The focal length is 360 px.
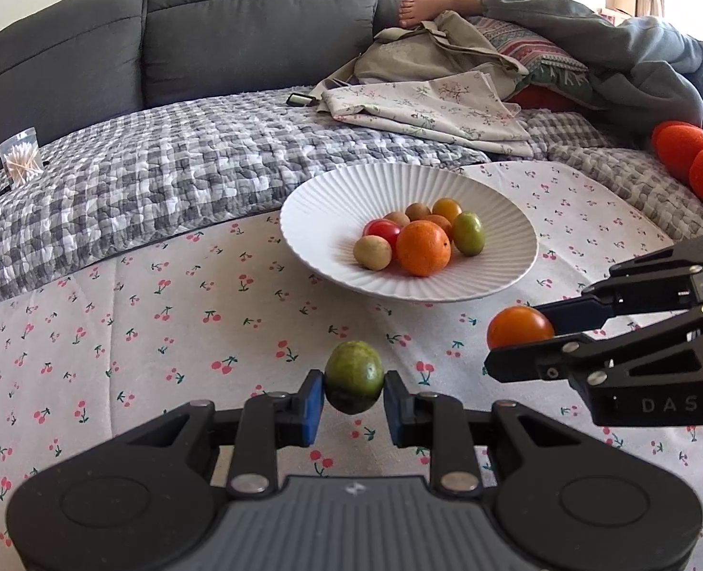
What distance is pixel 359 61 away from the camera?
2.332ft

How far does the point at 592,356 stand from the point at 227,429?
0.127 meters

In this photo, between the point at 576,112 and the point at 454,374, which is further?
the point at 576,112

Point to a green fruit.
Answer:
(354, 378)

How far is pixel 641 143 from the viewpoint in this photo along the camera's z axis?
0.572m

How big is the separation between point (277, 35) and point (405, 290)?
2.472ft

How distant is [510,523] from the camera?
4.5 centimetres

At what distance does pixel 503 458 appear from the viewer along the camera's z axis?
7.6 cm

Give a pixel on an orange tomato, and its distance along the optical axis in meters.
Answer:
[519, 327], 0.159 meters

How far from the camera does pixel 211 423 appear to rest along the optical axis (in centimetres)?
8.6

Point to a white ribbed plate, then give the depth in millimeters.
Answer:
[507,222], 297 millimeters

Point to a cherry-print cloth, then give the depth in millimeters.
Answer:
(168, 318), 249 millimeters

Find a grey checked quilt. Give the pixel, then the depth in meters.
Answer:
[168,155], 0.346 meters

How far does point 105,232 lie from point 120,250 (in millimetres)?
27

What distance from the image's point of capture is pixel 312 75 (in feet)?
2.365

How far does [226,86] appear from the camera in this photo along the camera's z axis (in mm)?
680

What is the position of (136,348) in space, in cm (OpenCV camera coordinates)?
(-15.8, 4.5, 22.5)

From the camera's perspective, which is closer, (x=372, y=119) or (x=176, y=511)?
(x=176, y=511)

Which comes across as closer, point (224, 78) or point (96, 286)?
point (96, 286)

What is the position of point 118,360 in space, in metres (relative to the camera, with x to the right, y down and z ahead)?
(-0.170, 0.054, 0.216)

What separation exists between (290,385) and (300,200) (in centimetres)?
16.7

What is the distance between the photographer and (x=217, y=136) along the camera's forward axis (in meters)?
0.384
